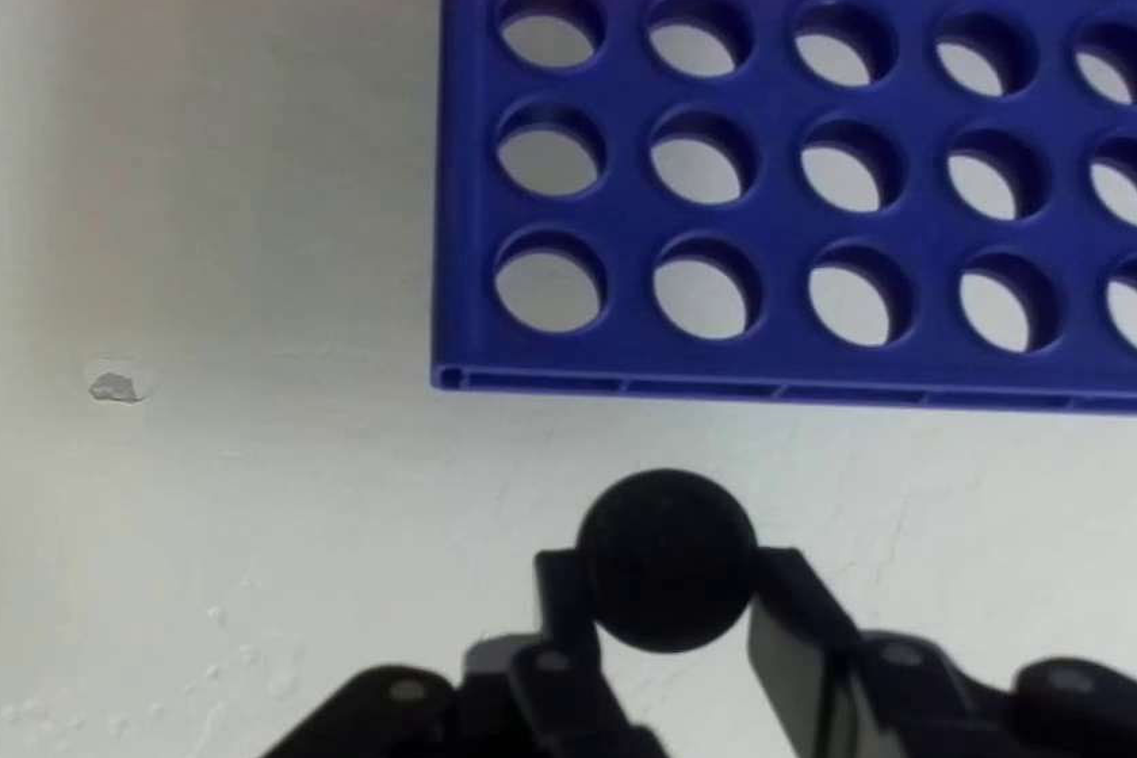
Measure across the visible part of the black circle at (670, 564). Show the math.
Physical size ≈ 3.1 cm
Edges: (647, 472), (692, 649)
Size in pixels = sqrt((692 - 647)^2 + (649 - 472)^2) = 183 px
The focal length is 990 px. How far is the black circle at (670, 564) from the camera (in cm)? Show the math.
Distance from the camera = focal length * physical size / size in pixels = 990 * 3.1 / 183 = 16.8 cm
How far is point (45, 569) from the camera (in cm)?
26.6
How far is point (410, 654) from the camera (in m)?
0.293
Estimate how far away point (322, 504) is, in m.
0.293
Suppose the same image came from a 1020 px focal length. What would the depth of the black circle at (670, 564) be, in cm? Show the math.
Distance from the camera = focal length * physical size / size in pixels = 1020 * 3.1 / 183 = 17.3 cm
